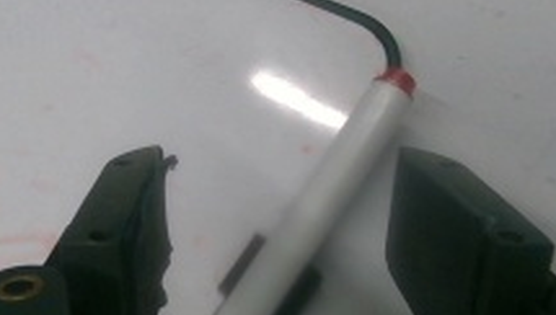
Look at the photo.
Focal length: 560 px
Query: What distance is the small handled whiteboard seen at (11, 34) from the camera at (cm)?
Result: 18.4 centimeters
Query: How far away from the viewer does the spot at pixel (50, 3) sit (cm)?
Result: 18.7 centimeters
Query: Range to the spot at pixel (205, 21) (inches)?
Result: 6.6 inches
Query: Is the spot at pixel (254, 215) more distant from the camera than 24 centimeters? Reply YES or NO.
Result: NO
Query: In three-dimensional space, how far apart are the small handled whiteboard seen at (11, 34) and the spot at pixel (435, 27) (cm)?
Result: 13.5 centimeters
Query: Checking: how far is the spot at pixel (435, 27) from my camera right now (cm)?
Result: 15.4 centimeters
